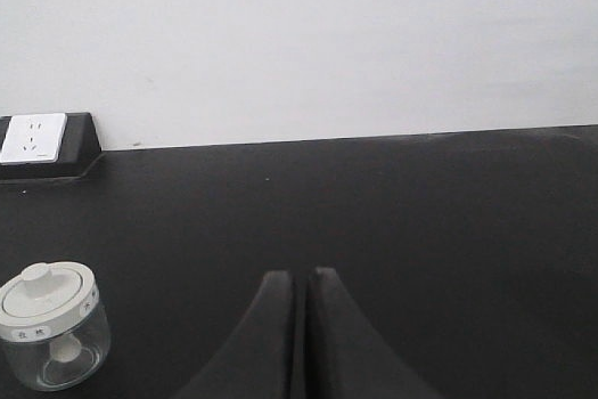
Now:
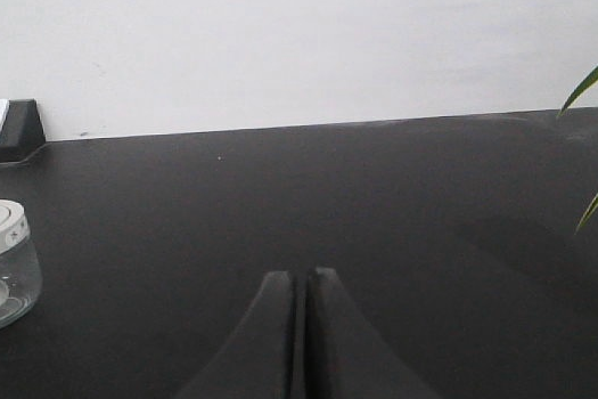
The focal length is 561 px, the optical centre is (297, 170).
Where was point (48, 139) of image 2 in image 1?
[103, 149]
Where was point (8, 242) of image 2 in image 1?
[82, 313]
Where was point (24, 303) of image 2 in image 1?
[96, 357]
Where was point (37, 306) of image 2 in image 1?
[107, 359]
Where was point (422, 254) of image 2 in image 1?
[468, 315]
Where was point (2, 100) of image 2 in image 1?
[60, 115]
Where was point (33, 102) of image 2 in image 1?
[89, 115]
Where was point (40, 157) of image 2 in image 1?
[97, 171]
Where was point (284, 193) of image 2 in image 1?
[332, 227]
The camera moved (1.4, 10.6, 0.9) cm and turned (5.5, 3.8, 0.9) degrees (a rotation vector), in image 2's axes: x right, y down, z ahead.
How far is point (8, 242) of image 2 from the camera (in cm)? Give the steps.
In image 1: (82, 313)
Lens distortion: small
Without the rotation = (82, 313) rotated by (-5.5, -3.8, -0.9) degrees = (34, 381)
Shift in y = 381 − 242 = 139 px
Pixels from centre = 381 − 170 = 211 px
Depth = (focal length × move down − pixels from centre × move ahead) ÷ shift = (561 × 10.6 − 211 × 0.9) ÷ 139 = (5946.6 − 189.9) ÷ 139 = 5756.7 ÷ 139 = 41.4 cm
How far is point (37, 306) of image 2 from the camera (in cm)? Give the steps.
In image 1: (107, 359)
Lens distortion: small
Without the rotation = (107, 359) rotated by (-5.5, -3.8, -0.9) degrees = (60, 431)
Shift in y = 431 − 306 = 125 px
Pixels from centre = 431 − 170 = 261 px
Depth = (focal length × move down − pixels from centre × move ahead) ÷ shift = (561 × 10.6 − 261 × 0.9) ÷ 125 = (5946.6 − 234.9) ÷ 125 = 5711.7 ÷ 125 = 45.7 cm
